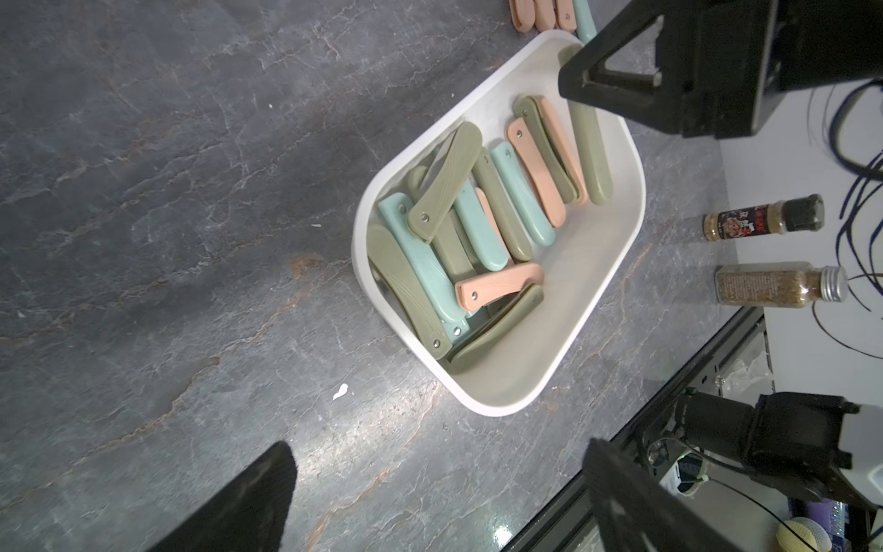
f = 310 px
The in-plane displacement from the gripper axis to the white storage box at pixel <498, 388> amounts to 4.1 centimetres to the right and 6.9 centimetres down.
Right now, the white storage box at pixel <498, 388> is 12.4 centimetres from the gripper tips.
